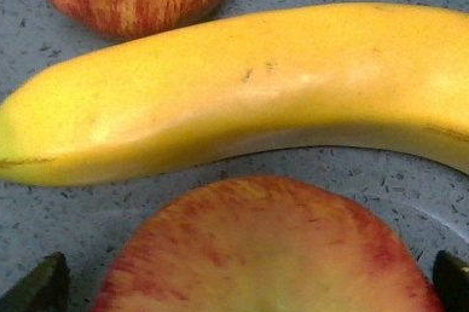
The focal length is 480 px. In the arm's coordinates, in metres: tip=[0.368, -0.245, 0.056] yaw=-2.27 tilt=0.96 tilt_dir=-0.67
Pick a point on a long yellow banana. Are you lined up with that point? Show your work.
Long yellow banana: at (295, 93)
Where the gripper would land, going straight down: (240, 261)
Error right in the image ≈ 0.014 m
Error up in the image ≈ 0.041 m
Image right, in the arm's axes = (cos(yaw), sin(yaw)) = (cos(-2.27), sin(-2.27)) = (-0.644, -0.765)
Image up, in the arm's axes = (-sin(yaw), cos(yaw)) = (0.765, -0.644)
Move = error right * image right + error up * image up = 0.014 * (-0.644, -0.765) + 0.041 * (0.765, -0.644) = (0.022, -0.037) m
New position = tip + move = (0.368, -0.245) + (0.022, -0.037) = (0.390, -0.282) m
Distance to move = sqrt(0.022^2 + (-0.037)^2) = 0.043 m
Lined up (within 0.02 m)? 0.043 >= 0.02, so no
